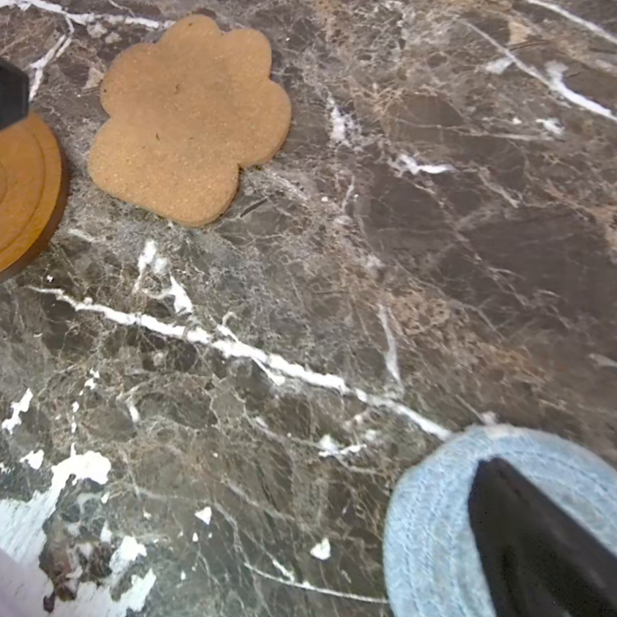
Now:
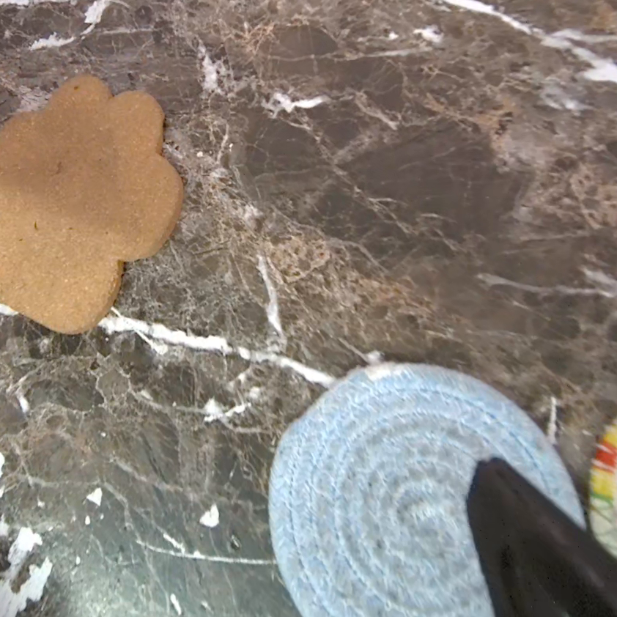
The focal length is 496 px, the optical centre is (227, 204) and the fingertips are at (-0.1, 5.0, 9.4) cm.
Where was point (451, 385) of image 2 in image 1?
[566, 454]
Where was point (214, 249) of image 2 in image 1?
[335, 291]
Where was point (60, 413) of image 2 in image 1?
[171, 428]
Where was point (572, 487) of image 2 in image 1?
out of view
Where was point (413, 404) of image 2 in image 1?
[530, 467]
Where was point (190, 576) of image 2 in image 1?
[298, 605]
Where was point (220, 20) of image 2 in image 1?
[349, 77]
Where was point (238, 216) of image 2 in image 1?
[360, 264]
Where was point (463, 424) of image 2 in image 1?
[577, 492]
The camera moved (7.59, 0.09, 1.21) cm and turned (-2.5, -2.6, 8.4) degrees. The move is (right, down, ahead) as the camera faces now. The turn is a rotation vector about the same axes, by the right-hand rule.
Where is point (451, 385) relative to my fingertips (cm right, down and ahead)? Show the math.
Match in image 1: (566, 454)
Lens distortion: small
Corrected for the turn = (566, 454) rotated by (2.5, 2.6, -8.4) degrees = (625, 381)
Parallax in x = 625 - 451 = 174 px
Pixels from centre = 625 - 227 = 398 px
Depth = (focal length * move right - pixels from centre * move ahead) / parallax = (496 * 7.59 - 398 * 1.21) / 174 = (3764.64 - 481.58) / 174 = 3283.06 / 174 = 18.9 cm
Right of the camera ~ 8.5 cm
Down from the camera ~ 6.5 cm
Offset = (right, down, depth) - fingertips = (8.5, 6.5, 18.9) - (-0.1, 5.0, 9.4) = (8.6, 1.5, 9.5) cm
Between the fingers? no
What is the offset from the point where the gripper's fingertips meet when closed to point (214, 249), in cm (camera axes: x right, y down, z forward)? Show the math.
Match in image 1: (335, 291)
Lens distortion: small
Corrected for the turn = (335, 291) rotated by (2.5, 2.6, -8.4) degrees = (368, 251)
Parallax in x = 368 - 214 = 154 px
Pixels from centre = 368 - 227 = 141 px
Depth = (focal length * move right - pixels from centre * move ahead) / parallax = (496 * 7.59 - 141 * 1.21) / 154 = (3764.64 - 170.61) / 154 = 3594.03 / 154 = 23.3 cm
Right of the camera = (x - centre x) * depth / focal length = (214 - 227) * 23.3 / 496 = -0.6 cm
Down from the camera = (y - centre y) * depth / focal length = (249 - 204) * 23.3 / 496 = 2.1 cm
Offset = (right, down, depth) - fingertips = (-0.6, 2.1, 23.3) - (-0.1, 5.0, 9.4) = (-0.5, -2.9, 13.9) cm
Between the fingers? no
